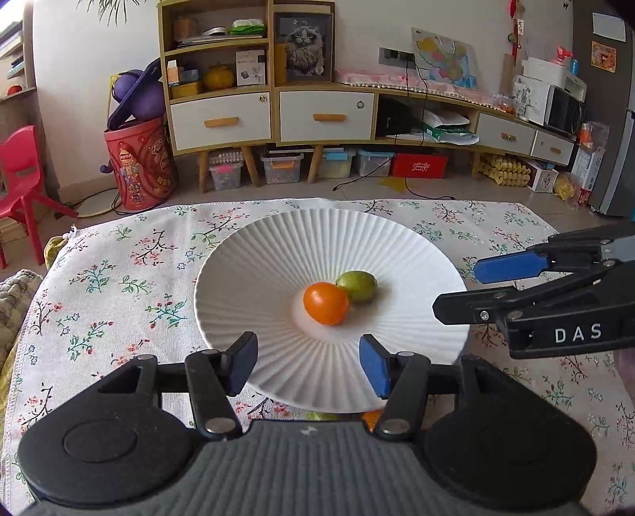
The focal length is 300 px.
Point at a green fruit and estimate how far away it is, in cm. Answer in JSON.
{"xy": [357, 285], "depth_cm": 23.2}
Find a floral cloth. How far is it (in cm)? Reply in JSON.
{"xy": [118, 277], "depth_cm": 26.1}
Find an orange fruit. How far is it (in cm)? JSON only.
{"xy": [324, 303], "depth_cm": 21.8}
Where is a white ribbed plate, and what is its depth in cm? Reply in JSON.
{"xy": [254, 277], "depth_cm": 24.2}
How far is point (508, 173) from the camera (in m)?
1.28
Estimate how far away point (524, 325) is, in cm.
9.0
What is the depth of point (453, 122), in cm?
109.4
